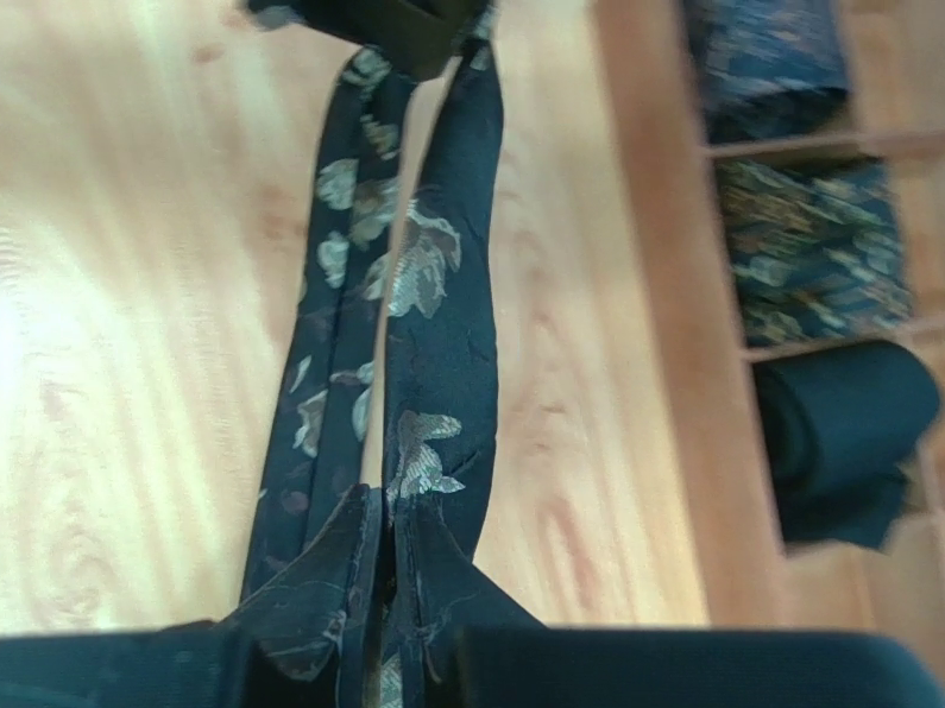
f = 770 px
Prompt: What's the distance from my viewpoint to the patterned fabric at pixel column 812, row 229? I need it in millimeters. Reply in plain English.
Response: The distance from the camera to the patterned fabric at pixel column 812, row 229 is 286 millimeters.

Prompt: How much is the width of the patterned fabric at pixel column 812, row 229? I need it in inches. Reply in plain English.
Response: The patterned fabric at pixel column 812, row 229 has a width of 2.5 inches.

